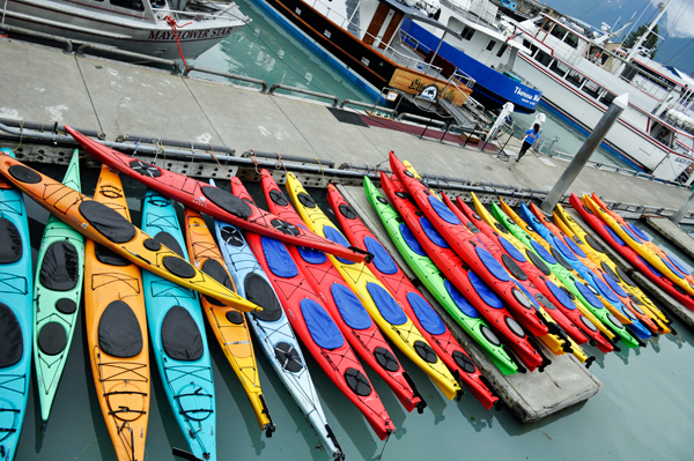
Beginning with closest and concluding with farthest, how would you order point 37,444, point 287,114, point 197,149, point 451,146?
point 37,444, point 197,149, point 287,114, point 451,146

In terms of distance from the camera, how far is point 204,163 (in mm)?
7691

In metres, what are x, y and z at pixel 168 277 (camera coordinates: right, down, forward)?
(-2.26, 0.60, 5.16)

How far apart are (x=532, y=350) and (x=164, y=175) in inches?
253

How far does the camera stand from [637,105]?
26344 millimetres

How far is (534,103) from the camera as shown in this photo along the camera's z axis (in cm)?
2078

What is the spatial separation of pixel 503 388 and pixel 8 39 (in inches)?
439

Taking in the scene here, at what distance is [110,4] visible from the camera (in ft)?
30.2

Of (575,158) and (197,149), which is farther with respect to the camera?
(575,158)

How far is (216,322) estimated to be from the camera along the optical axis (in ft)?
16.9

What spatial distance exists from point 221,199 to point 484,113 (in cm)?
1521

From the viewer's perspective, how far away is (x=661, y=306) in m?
10.8

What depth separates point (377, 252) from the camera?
24.4 feet

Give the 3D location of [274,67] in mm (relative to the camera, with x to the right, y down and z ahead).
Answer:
(-2836, -6399, 16031)

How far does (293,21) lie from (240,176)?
14357 millimetres

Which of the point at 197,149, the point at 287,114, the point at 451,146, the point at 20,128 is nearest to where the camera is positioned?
the point at 20,128

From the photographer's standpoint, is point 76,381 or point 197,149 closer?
point 76,381

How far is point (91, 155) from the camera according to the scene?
21.7ft

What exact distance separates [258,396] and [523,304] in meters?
4.62

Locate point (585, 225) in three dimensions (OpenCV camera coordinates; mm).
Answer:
(7343, -142, 12562)

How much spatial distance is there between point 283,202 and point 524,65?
28.0 metres

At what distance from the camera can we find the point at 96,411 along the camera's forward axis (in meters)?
4.28

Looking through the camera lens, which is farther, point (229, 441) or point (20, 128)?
point (20, 128)
